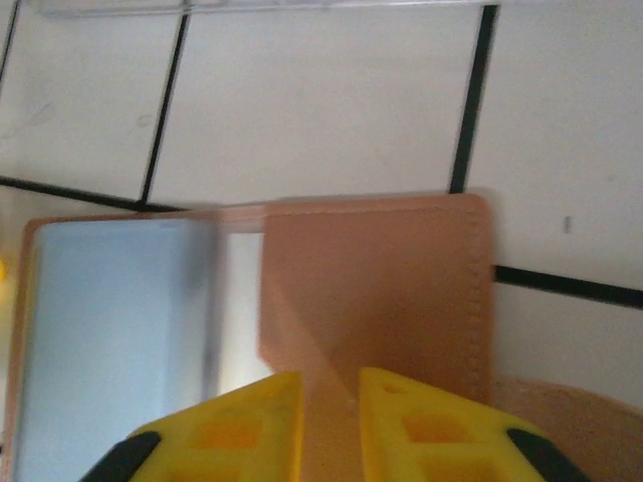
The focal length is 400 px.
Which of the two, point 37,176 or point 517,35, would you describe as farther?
point 37,176

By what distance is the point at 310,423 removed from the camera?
0.331 feet

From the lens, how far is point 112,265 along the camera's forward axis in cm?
12.3

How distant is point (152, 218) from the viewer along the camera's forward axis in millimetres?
130

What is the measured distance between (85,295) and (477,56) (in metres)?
0.133

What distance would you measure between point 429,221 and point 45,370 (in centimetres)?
13.0

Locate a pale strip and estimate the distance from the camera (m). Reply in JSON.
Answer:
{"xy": [239, 311], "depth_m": 0.114}

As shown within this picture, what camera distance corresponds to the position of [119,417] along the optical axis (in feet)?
0.380

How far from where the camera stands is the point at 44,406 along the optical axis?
127mm

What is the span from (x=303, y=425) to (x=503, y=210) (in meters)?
0.072

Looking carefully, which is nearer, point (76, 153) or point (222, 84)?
point (222, 84)

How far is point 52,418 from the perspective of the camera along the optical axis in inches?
4.93

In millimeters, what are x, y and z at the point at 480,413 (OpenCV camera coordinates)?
(28, 29, 68)

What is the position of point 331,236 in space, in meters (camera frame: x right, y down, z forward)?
(0.003, -0.002, 0.106)

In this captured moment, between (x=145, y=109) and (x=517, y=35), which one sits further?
(x=145, y=109)

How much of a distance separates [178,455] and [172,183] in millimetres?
93

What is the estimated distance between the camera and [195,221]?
120 millimetres

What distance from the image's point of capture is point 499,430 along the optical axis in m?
0.062
